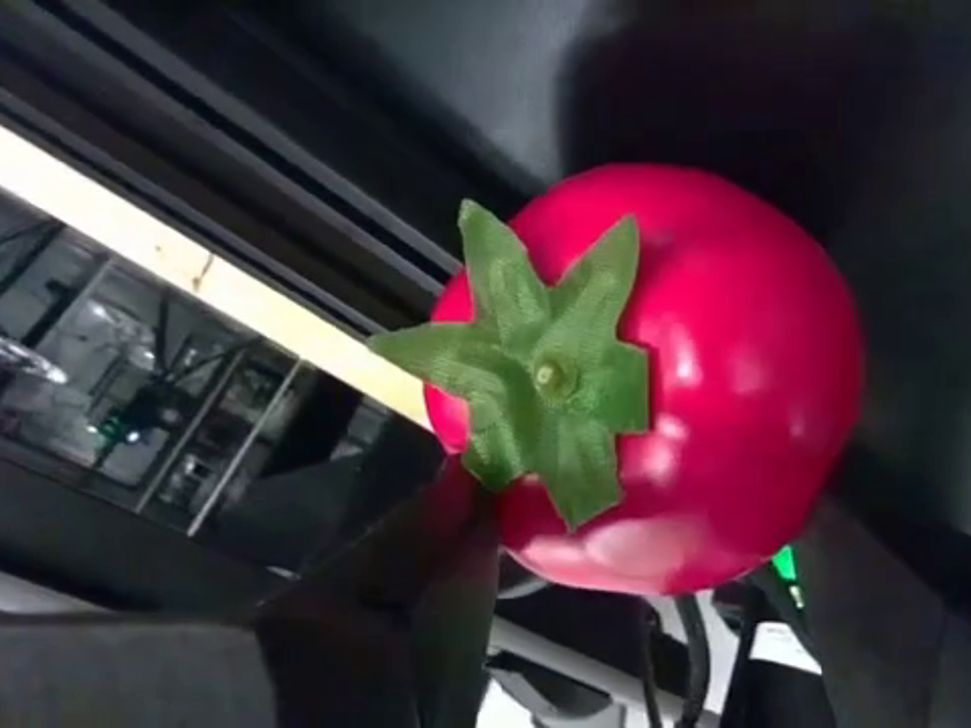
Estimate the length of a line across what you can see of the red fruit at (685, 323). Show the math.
True size ≈ 5.8 cm
Endpoints: (673, 591), (692, 170)
Apparent size = sqrt((692 - 673)^2 + (591 - 170)^2) = 421 px
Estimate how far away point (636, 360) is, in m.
0.080
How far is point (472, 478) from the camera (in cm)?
9.1
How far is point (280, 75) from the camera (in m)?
0.117
